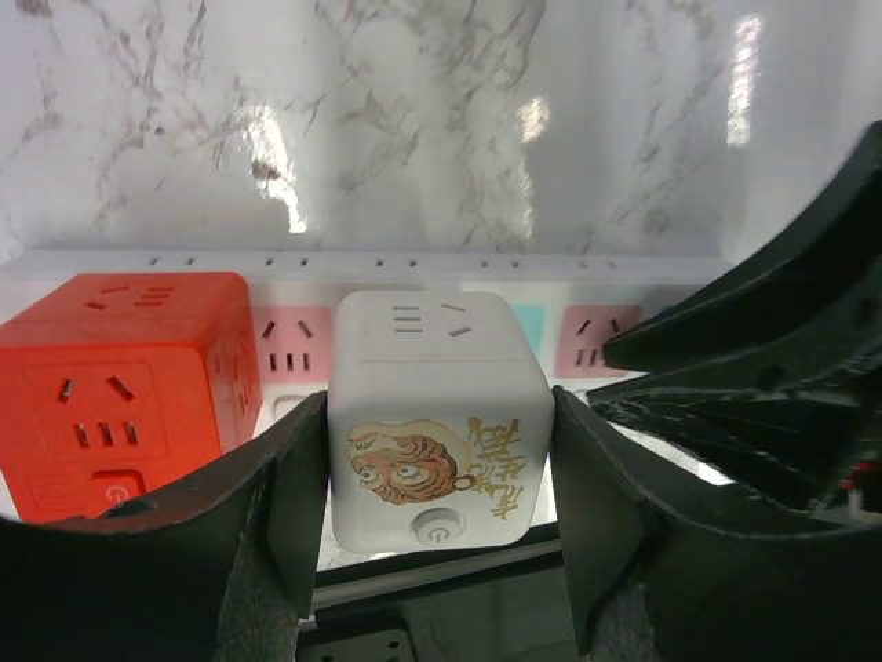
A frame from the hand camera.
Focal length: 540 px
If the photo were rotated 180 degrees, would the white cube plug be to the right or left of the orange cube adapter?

Left

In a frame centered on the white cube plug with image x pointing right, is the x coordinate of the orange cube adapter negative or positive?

Negative

